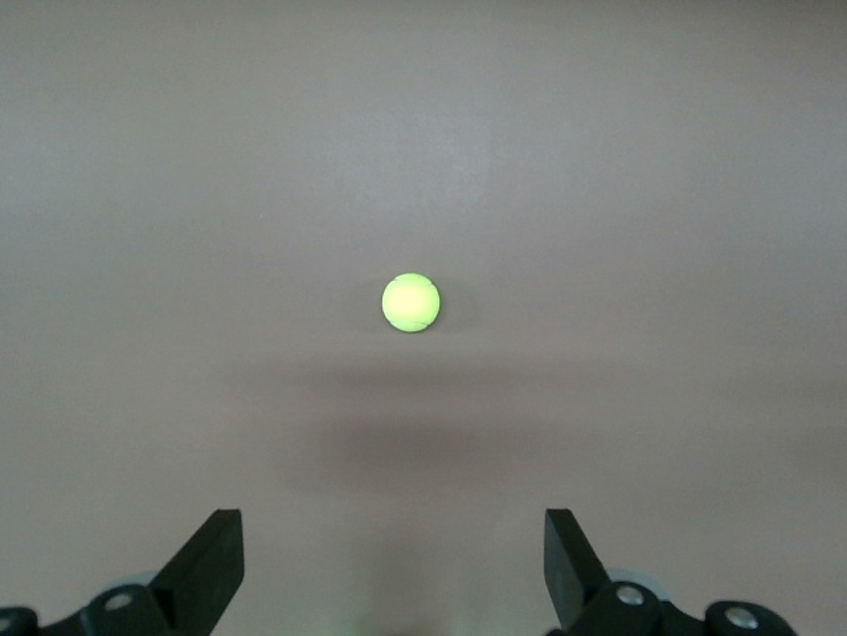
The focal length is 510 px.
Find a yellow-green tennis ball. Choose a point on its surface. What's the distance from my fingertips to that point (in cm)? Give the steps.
Where the fingertips would meet: pixel (395, 517), depth ≈ 16.4 cm
Yellow-green tennis ball: pixel (410, 297), depth ≈ 56.7 cm
Forward = object depth - fingertip depth = 56.7 - 16.4 = 40.3 cm
Right of the fingertips ≈ -0.8 cm
Down from the fingertips ≈ -9.1 cm
Distance = √(forward² + right² + down²) = √(40.3² + (-0.8)² + (-9.1)²) = 41.3 cm
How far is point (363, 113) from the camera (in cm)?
58.5
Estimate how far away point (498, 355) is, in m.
0.625
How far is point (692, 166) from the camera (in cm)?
58.2
